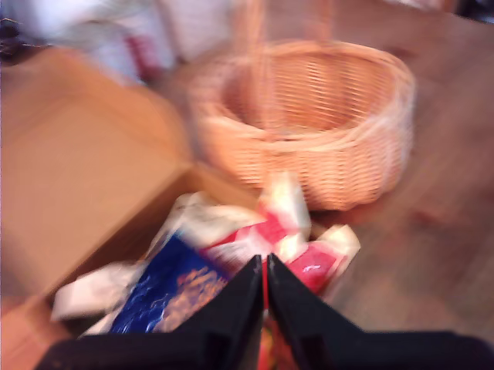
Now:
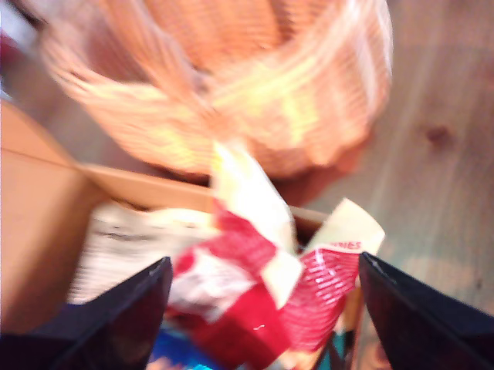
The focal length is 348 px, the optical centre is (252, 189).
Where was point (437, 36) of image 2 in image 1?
[453, 155]
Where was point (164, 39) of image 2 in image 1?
[272, 109]
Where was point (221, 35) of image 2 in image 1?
[302, 111]
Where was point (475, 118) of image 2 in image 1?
[460, 216]
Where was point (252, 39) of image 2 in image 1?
[321, 120]
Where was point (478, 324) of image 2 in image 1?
on the gripper
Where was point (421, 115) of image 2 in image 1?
[422, 203]
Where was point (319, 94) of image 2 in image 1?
[348, 162]
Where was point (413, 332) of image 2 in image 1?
on the gripper
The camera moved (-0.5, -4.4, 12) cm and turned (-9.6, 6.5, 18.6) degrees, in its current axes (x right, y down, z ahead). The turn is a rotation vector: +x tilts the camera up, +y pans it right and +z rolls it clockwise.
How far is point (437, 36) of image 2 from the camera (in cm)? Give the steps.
In image 1: (453, 155)
Lens distortion: small
Corrected for the turn = (453, 155) rotated by (9.6, -6.5, -18.6) degrees = (382, 43)
Disparity in x = 382 - 437 = -55 px
Pixels from centre = 382 - 252 = 130 px
Depth = (focal length × move right - pixels from centre × move ahead) / disparity = (348 × (-0.5) - 130 × 12) / (-55) = (-174 - 1560) / (-55) = -1734 / (-55) = 31.5 cm
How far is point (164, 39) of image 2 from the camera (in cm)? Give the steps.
In image 1: (272, 109)
Lens distortion: small
Corrected for the turn = (272, 109) rotated by (9.6, -6.5, -18.6) degrees = (195, 49)
Disparity in x = 195 - 164 = 31 px
Pixels from centre = 195 - 252 = -57 px
Depth = (focal length × move right - pixels from centre × move ahead) / disparity = (348 × (-0.5) - (-57) × 12) / 31 = (-174 - (-684)) / 31 = 510 / 31 = 16.5 cm
